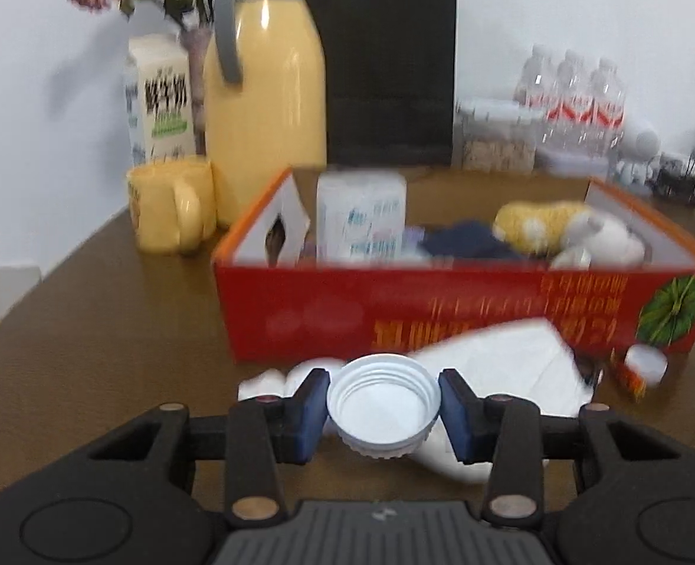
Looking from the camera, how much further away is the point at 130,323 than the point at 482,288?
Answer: 80 mm
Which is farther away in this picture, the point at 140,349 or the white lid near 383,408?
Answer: The point at 140,349
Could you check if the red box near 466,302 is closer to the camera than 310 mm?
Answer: Yes
